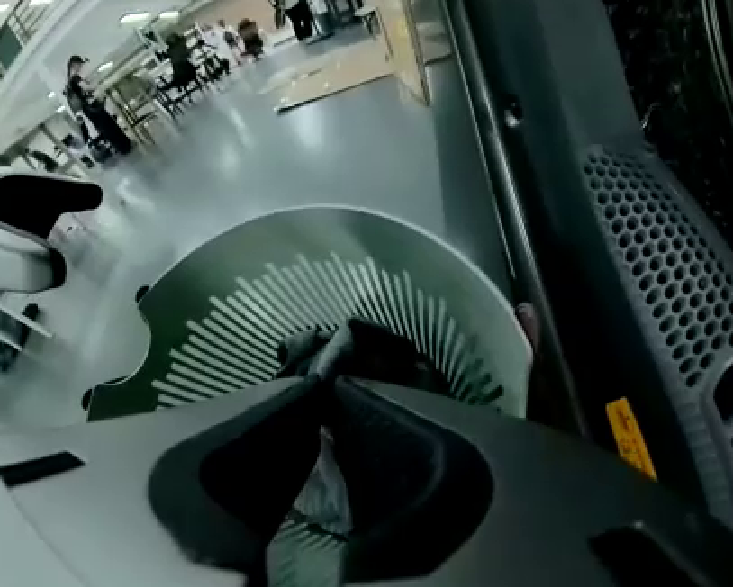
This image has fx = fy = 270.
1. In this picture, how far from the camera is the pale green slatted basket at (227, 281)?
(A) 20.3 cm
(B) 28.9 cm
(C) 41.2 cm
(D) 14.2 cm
(B)
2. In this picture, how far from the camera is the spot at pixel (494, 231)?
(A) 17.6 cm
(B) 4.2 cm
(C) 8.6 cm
(A)
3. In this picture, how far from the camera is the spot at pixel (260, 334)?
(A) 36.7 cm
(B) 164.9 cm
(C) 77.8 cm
(A)
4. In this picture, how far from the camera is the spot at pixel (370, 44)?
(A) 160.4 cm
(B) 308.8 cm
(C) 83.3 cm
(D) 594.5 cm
(A)
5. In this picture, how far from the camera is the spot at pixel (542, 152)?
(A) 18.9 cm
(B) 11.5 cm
(B)
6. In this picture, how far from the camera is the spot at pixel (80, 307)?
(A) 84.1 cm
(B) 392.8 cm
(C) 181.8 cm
(A)
